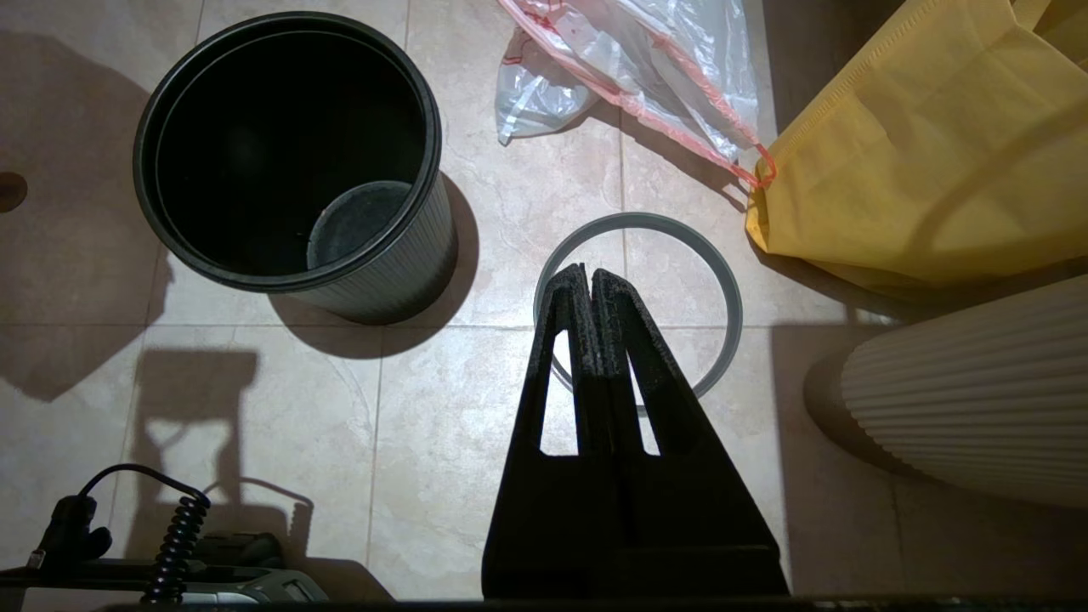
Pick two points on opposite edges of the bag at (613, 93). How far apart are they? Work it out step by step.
True size ≈ 31.8 cm
Endpoints: (496, 93), (755, 93)
Apparent size = 755 - 496 = 259 px
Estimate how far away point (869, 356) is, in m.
0.521
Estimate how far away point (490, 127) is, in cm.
73.5
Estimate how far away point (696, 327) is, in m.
0.664
